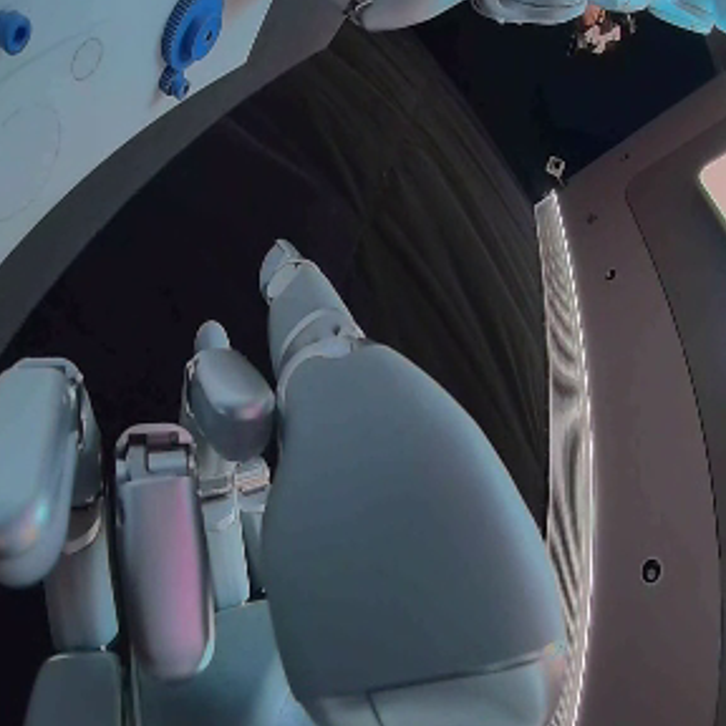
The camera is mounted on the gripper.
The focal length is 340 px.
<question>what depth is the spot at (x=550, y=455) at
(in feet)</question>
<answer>4.7</answer>
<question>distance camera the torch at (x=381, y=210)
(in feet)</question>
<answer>No torch in this image</answer>
